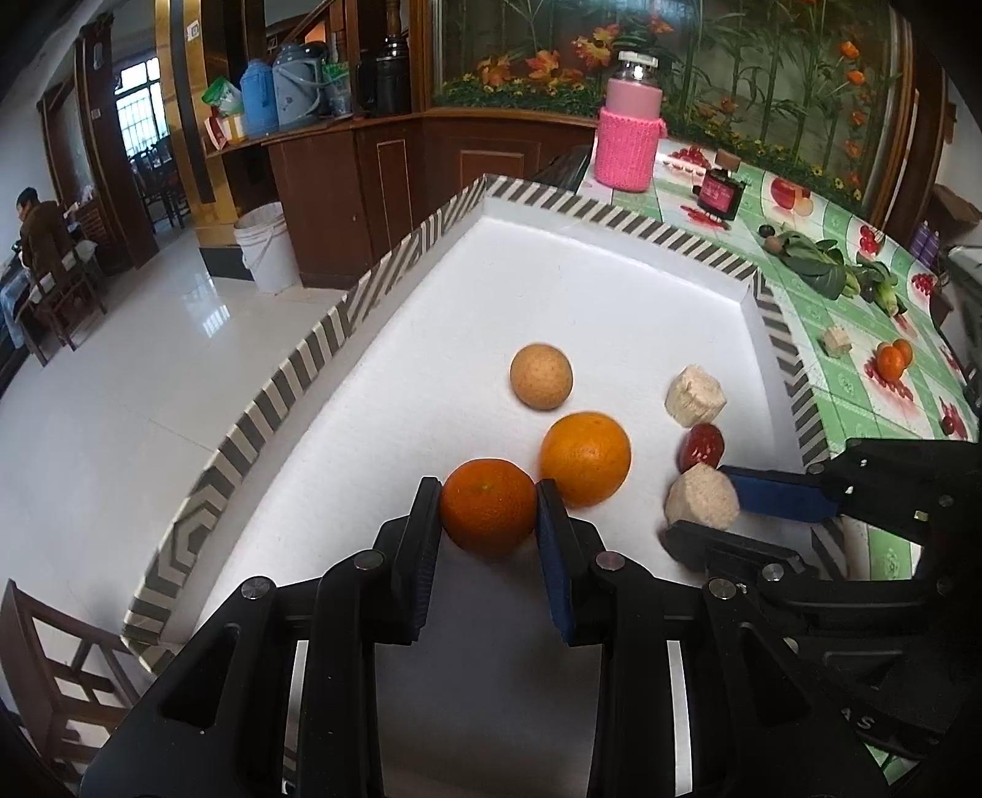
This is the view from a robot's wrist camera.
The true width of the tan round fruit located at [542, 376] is 2.6 cm.
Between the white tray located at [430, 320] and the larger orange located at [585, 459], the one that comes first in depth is the larger orange.
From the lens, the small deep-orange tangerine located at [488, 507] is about 10.3 cm away.
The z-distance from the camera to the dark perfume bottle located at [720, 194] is 35.9 cm.
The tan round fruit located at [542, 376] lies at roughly 14.7 cm from the camera.
